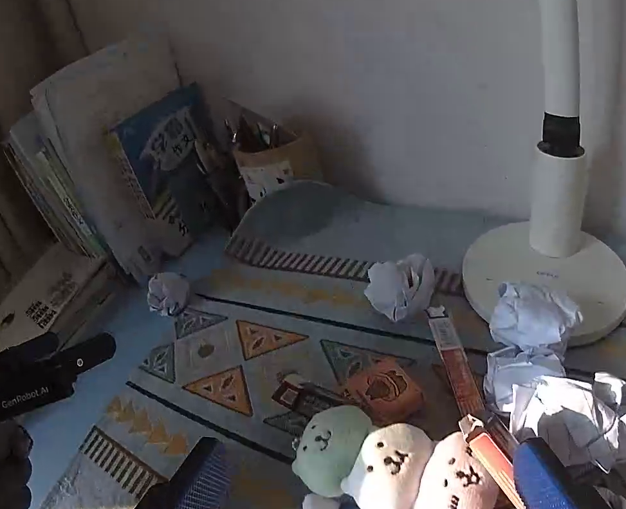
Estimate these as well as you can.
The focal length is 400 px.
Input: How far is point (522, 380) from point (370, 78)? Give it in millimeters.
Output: 338
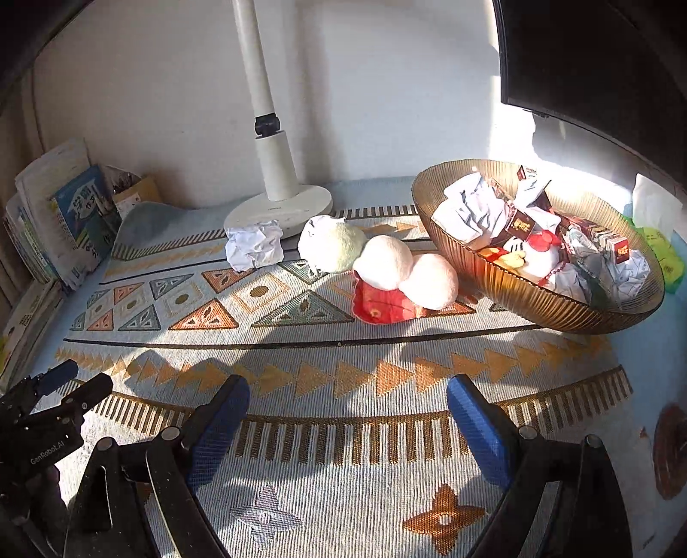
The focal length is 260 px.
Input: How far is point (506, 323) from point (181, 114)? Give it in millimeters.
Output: 555
